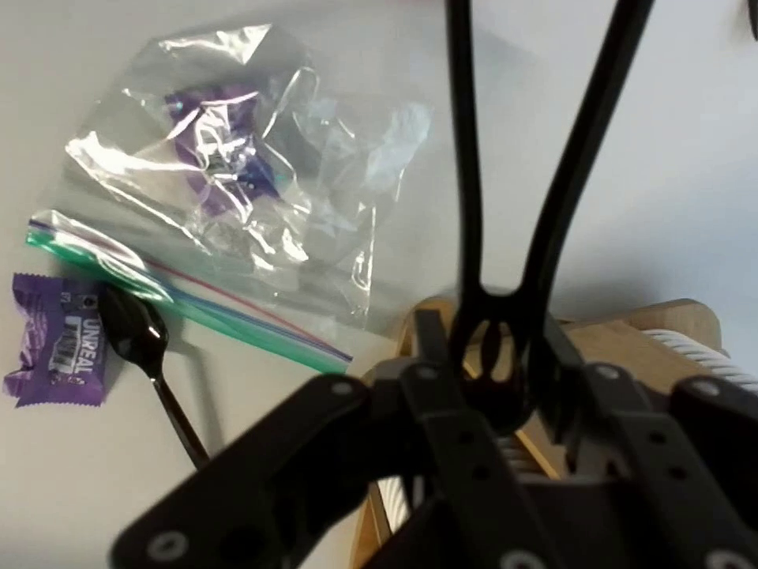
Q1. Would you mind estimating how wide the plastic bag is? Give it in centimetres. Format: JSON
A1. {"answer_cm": 15.5}

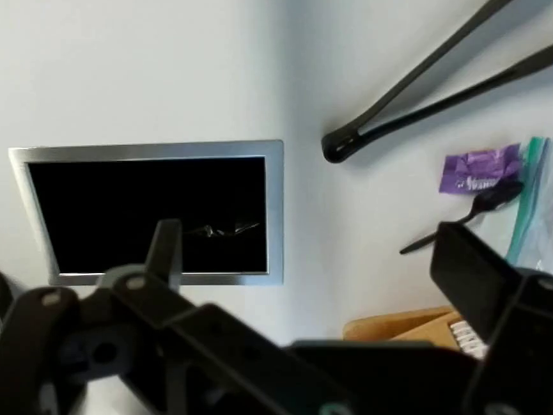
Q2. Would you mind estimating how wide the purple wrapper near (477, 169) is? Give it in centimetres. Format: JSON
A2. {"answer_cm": 3.9}

